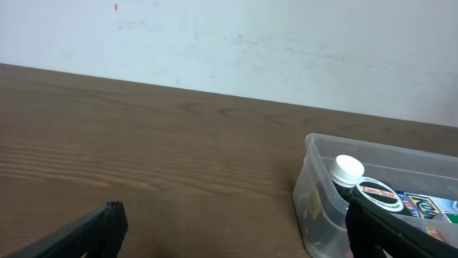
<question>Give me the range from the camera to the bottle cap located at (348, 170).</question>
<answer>about 9.1 in</answer>
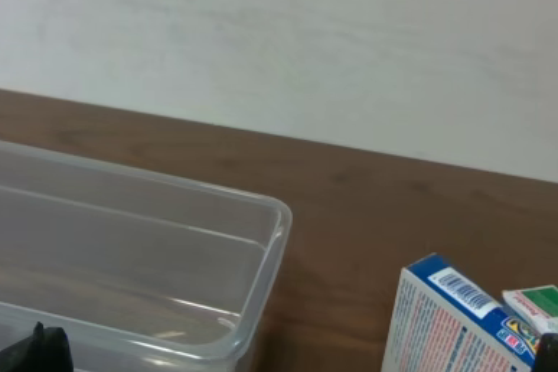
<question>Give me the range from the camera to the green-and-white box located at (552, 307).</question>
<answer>about 13.1 in</answer>
